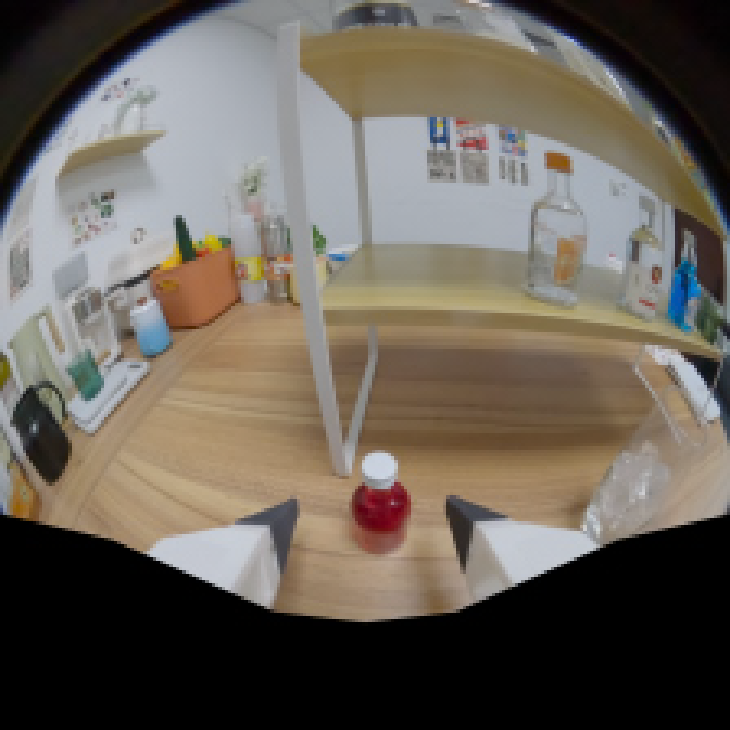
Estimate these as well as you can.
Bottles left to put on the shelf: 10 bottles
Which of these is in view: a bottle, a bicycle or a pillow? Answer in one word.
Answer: Bottle
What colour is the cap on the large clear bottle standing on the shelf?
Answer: Orange-brown
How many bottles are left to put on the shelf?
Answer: 10 bottles
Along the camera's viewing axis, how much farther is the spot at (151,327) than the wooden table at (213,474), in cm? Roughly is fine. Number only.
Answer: 19
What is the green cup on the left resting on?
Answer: The green cup is on a flat white device that looks like a scale.
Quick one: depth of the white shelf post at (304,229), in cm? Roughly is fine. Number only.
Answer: 13
